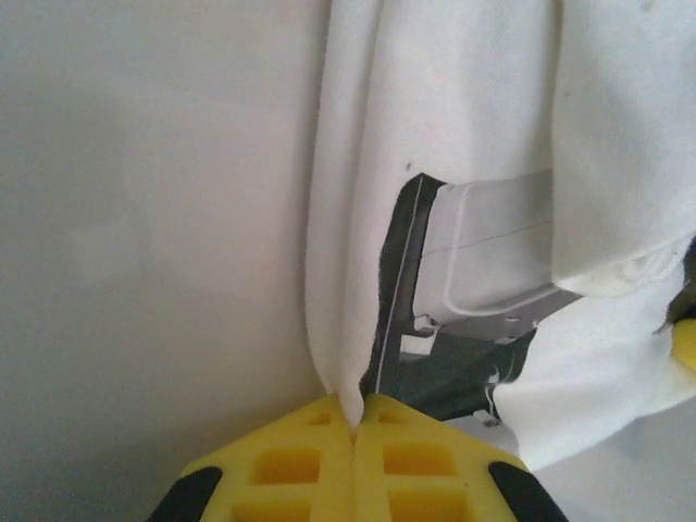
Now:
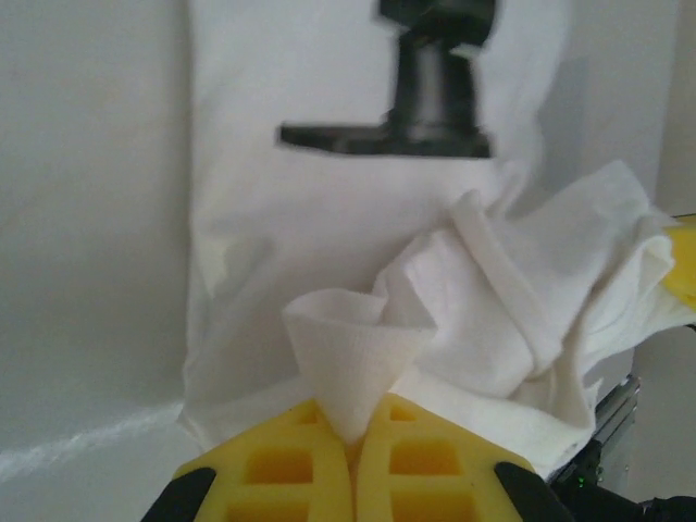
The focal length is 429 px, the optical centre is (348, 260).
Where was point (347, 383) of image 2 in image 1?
moved
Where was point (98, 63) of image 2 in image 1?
out of view
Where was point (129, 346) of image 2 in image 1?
out of view
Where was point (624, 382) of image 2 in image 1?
out of view
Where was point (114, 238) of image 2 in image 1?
out of view
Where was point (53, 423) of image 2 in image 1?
out of view
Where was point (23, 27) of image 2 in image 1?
out of view
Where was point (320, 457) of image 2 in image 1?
on the gripper
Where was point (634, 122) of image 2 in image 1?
out of view
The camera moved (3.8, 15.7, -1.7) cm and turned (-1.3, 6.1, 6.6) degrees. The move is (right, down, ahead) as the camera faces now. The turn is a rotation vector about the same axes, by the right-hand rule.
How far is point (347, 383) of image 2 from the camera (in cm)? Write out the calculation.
In image 1: it moved, so can't triangulate
Estimated depth: about 7.3 cm
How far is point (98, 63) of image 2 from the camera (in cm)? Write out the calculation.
In image 1: out of view, so can't triangulate
Estimated depth: about 10.6 cm
